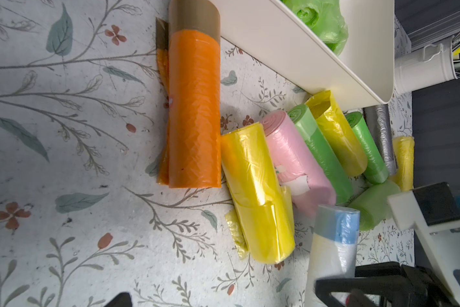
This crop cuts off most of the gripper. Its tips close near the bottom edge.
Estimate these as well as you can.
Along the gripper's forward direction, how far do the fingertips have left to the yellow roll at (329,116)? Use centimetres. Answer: 22.2 cm
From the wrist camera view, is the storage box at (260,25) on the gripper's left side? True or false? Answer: false
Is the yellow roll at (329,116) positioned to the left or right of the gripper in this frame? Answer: right
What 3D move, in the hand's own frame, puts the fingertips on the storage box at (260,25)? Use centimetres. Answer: 2.2 cm right, 11.7 cm up, 18.2 cm forward
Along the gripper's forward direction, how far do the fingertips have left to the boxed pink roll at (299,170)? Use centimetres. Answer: 15.5 cm
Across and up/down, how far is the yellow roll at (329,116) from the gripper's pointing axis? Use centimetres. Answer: 11.9 cm right, 2.9 cm up
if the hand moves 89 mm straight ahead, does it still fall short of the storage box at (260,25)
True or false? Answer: true
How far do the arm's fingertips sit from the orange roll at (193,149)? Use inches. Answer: 4.3 in
